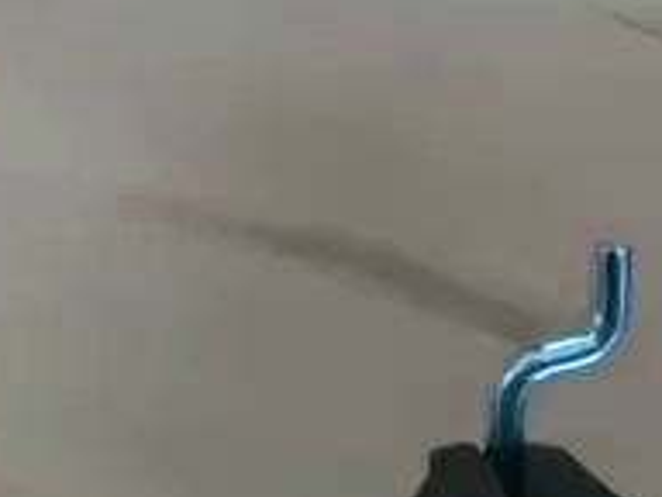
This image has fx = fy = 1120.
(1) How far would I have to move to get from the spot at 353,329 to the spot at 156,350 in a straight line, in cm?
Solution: 2 cm.
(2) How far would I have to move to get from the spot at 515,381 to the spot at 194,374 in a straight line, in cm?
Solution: 4 cm.
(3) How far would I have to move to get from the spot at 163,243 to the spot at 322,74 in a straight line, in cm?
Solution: 3 cm.
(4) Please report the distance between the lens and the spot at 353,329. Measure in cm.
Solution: 13 cm.
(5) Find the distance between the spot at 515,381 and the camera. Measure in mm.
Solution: 134 mm.
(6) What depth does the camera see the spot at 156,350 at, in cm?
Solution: 13 cm.
